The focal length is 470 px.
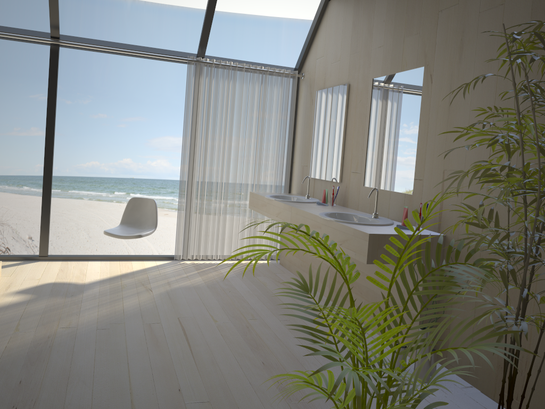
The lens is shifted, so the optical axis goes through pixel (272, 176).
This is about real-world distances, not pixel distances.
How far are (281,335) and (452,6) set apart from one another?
2357 millimetres

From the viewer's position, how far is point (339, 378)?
1.13 m

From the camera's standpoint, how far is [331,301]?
3.92m

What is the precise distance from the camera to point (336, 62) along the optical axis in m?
4.39

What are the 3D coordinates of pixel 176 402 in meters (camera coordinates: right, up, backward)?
(-0.44, -1.05, -2.19)

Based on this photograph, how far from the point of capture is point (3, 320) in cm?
300

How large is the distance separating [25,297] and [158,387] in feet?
5.55

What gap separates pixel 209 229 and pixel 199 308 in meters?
1.51

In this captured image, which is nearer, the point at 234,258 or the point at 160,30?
the point at 234,258

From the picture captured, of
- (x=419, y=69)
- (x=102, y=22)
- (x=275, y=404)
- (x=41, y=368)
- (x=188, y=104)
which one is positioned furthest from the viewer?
(x=102, y=22)

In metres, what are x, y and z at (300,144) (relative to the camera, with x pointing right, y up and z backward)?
(0.31, 0.35, -5.09)

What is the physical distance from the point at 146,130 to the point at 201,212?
10.4 m

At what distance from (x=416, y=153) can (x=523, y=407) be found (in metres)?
1.58

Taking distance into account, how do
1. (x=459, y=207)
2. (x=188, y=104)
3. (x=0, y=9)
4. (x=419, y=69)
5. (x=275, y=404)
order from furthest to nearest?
(x=0, y=9), (x=188, y=104), (x=419, y=69), (x=459, y=207), (x=275, y=404)

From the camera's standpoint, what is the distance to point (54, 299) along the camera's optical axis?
347cm

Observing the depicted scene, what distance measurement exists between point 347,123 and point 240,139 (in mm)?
1327

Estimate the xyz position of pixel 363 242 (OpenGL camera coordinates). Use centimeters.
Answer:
(53, -38, -273)

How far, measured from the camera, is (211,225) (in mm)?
4958

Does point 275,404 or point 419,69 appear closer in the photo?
point 275,404

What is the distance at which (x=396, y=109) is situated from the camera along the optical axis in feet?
11.3

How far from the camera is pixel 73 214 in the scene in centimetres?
1413

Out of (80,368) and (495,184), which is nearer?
(495,184)

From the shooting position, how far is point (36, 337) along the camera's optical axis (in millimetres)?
2776
